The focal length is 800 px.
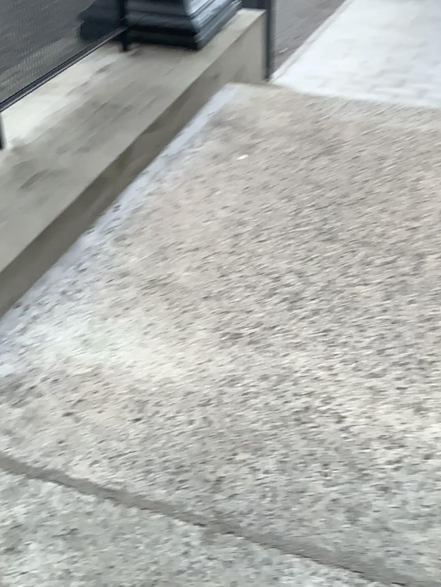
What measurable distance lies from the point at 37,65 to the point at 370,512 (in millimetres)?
2122

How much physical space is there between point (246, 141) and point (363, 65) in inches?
45.8

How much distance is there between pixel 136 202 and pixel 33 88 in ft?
2.48

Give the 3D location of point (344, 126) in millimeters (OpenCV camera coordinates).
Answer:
(533, -715, 3389)

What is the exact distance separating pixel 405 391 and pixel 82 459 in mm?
799

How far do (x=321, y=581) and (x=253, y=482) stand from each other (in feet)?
0.89

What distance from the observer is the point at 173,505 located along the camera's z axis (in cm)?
176

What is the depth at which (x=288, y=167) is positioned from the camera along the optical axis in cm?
307

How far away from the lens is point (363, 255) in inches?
100

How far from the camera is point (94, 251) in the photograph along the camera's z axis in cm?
257

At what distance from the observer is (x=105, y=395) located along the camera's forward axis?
80.4 inches

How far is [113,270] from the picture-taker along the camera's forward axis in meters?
2.49

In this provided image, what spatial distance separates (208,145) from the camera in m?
3.24

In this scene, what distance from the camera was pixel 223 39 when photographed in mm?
3809

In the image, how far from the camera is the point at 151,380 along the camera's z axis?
2.09 meters

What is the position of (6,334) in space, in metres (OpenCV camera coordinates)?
(-0.59, 0.11, 2.23)

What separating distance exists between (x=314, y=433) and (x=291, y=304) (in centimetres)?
51

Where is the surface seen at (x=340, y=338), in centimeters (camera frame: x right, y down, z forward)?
(33, 12, 221)
